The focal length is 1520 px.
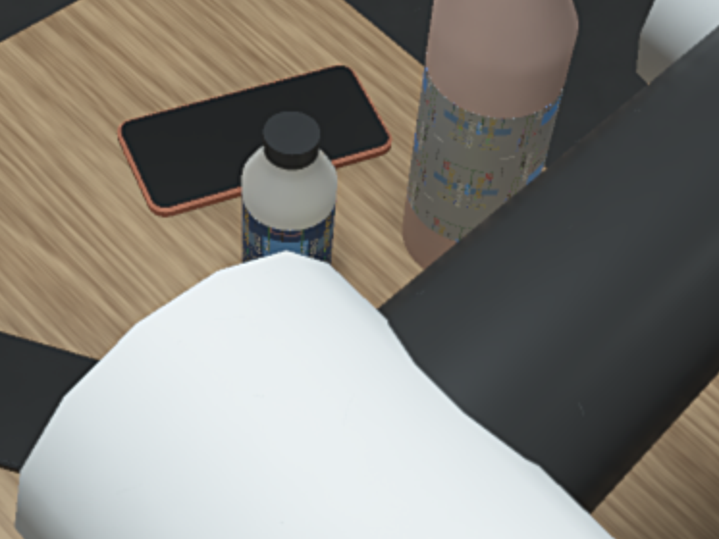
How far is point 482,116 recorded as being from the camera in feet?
2.60

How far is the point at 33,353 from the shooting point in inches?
33.76

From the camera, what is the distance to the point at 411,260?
922 millimetres

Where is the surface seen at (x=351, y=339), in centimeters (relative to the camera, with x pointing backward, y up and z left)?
(-34.2, -1.6, 0.2)

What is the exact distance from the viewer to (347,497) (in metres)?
0.31

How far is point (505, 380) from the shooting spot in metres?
0.35

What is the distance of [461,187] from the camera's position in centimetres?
84.3

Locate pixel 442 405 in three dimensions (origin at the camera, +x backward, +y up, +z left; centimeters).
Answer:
(-33.6, -3.0, -1.8)

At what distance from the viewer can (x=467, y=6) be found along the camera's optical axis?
758 millimetres

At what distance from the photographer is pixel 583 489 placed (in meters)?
0.36

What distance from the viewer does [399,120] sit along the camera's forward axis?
98.7cm
